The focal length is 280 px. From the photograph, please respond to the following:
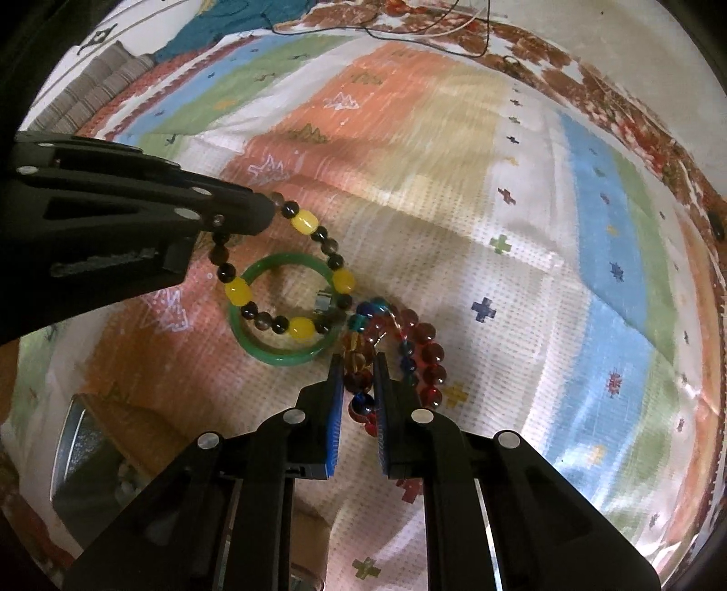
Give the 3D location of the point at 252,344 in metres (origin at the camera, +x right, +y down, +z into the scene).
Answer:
(-0.065, 0.028, 0.155)

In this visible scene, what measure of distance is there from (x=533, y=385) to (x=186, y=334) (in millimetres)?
226

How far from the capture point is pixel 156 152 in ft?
0.702

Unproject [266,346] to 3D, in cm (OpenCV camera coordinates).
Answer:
(-5.7, 2.9, 15.7)

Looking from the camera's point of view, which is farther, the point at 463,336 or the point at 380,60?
the point at 380,60

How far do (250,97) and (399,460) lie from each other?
1.225ft

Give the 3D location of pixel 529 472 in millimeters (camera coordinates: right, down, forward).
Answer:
(43, 45, 53)

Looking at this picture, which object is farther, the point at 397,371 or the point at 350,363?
the point at 397,371

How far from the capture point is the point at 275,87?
0.265 metres

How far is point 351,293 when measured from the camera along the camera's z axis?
0.560 ft

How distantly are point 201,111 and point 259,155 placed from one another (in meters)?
0.158

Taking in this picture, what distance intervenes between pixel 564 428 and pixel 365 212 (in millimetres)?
207

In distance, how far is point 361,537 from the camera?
11.1cm

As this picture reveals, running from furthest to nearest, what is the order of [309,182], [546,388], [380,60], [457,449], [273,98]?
1. [380,60]
2. [273,98]
3. [309,182]
4. [546,388]
5. [457,449]

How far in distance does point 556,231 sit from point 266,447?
0.254 metres

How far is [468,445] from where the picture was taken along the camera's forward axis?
0.233ft

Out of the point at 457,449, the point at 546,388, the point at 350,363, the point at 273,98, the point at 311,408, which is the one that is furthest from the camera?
the point at 273,98

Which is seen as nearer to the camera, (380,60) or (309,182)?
(309,182)

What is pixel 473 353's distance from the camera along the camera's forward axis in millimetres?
156

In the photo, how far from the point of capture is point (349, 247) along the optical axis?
182mm

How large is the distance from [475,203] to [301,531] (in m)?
0.251

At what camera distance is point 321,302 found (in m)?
0.165

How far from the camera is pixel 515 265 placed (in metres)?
0.177
